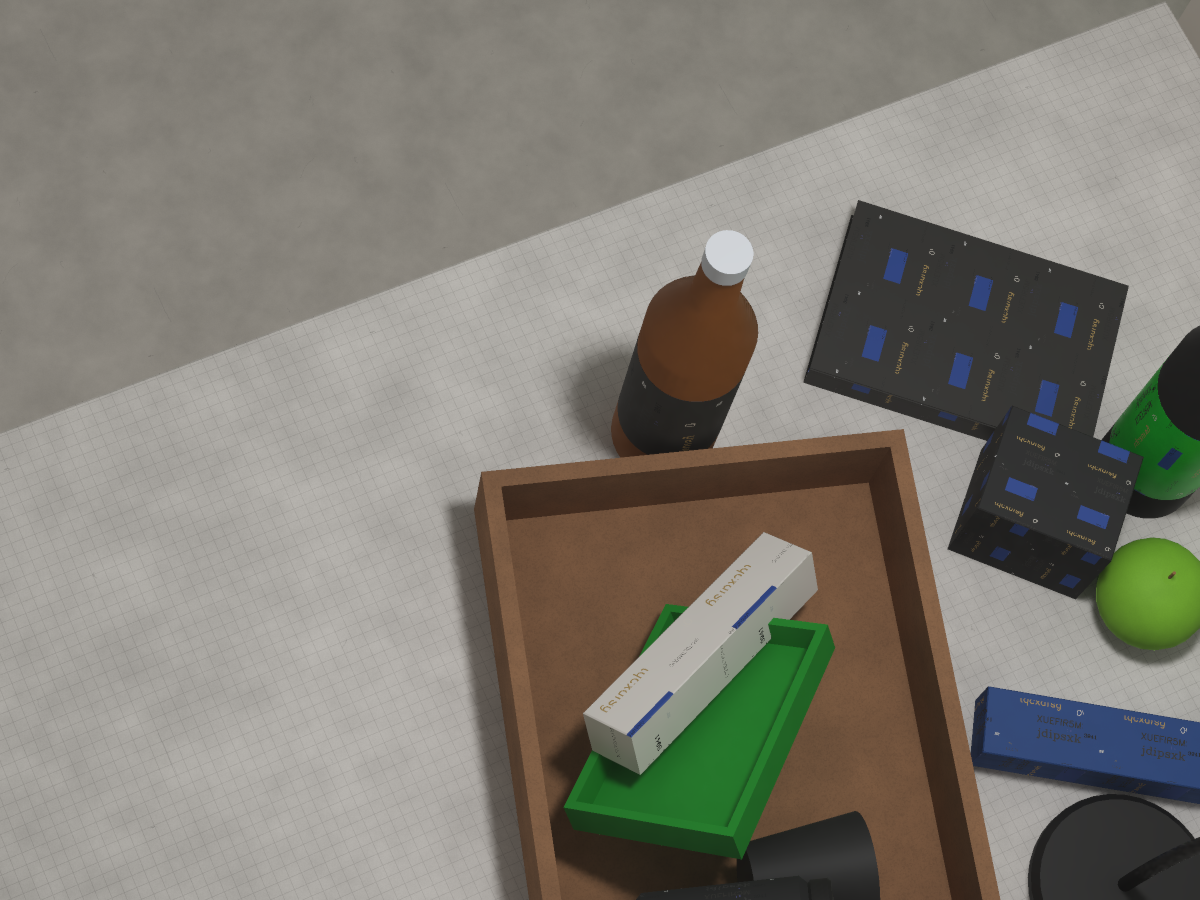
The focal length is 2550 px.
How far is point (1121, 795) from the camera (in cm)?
177.3
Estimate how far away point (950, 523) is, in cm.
184.8
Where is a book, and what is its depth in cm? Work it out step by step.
Position in the image: (962, 328)
Edge pixels: (830, 291), (1106, 378)
Size in pixels = sqrt((1106 - 830)**2 + (378 - 291)**2) = 289 px
Actual size ~ 21.4 cm
Distance from the camera = focal length * actual size / size in pixels = 2550 * 21.4 / 289 = 188.8 cm
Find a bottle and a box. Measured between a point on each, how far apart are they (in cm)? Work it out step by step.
Bottle: pixel (689, 356), depth ~ 164.9 cm
Box: pixel (700, 653), depth ~ 169.4 cm
Difference across the image ~ 19.6 cm
Depth difference = 169.4 - 164.9 = 4.5 cm
Total distance = sqrt(difference across the image**2 + depth difference**2) = sqrt(19.6**2 + 4.5**2) = 20.1 cm
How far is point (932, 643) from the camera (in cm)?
173.3
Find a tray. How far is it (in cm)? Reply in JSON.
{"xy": [712, 753], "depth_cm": 169.4}
